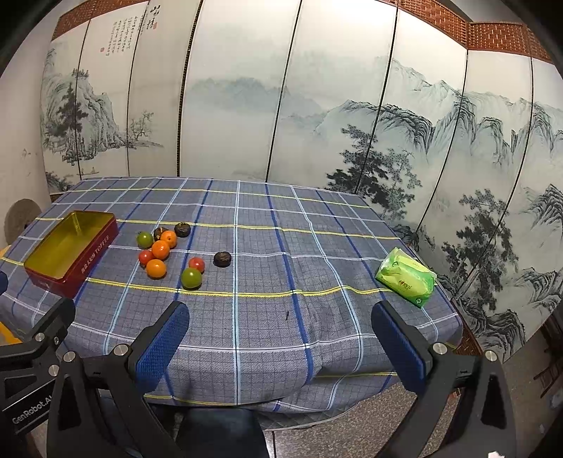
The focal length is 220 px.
what depth is the spot at (x=143, y=88) at
(Unit: millimetres) Roughly is fine. Don't use digits.
=> eight hundred forty-two millimetres
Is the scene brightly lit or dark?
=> Brightly lit
At what distance from the camera does the green tissue pack @ (x=406, y=277) appear (millimetres)? Roughly is fine. Don't use digits.
=> four hundred eleven millimetres
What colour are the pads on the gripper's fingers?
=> Blue
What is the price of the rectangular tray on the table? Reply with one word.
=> Unknown
